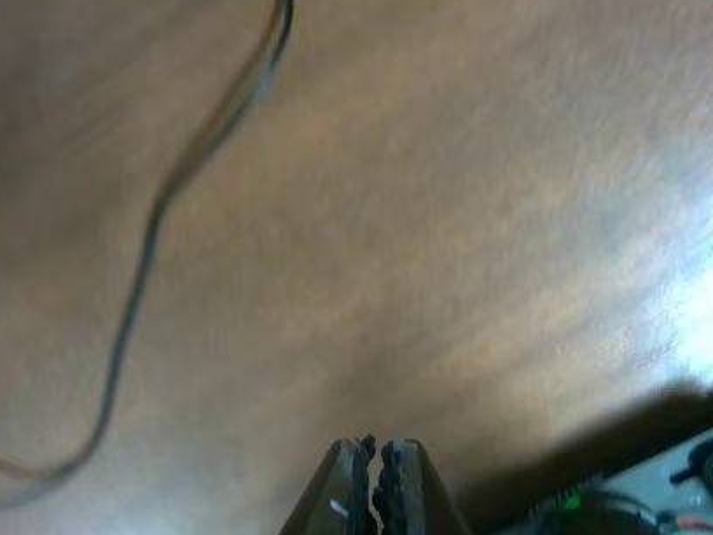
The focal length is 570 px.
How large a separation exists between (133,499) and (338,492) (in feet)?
1.103

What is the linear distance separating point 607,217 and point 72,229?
12.32 inches

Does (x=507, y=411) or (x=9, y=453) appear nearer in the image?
(x=507, y=411)

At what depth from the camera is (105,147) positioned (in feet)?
1.126

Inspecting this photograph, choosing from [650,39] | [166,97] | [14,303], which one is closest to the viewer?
[650,39]

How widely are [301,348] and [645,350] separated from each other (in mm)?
190

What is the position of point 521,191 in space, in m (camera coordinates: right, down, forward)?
(0.089, -0.041, 0.305)

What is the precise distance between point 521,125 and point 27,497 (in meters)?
0.385

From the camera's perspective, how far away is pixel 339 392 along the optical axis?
331 millimetres

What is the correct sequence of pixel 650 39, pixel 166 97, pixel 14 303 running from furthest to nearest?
pixel 14 303 > pixel 166 97 > pixel 650 39

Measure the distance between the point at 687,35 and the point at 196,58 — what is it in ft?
0.875

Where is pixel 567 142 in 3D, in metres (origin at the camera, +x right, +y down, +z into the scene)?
(0.112, -0.067, 0.299)

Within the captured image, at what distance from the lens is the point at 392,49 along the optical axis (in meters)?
0.310

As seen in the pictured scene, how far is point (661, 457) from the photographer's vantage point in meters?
0.276

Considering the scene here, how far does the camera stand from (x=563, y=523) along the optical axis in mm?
284

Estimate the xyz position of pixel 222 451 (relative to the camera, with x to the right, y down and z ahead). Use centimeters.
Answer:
(-8.1, 11.2, 34.6)

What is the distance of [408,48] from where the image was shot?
309 millimetres

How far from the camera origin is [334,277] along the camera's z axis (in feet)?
1.069

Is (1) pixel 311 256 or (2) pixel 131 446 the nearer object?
(1) pixel 311 256

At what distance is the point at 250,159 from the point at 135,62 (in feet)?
0.303

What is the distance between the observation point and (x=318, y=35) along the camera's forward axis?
1.037ft

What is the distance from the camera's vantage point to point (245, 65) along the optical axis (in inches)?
12.78
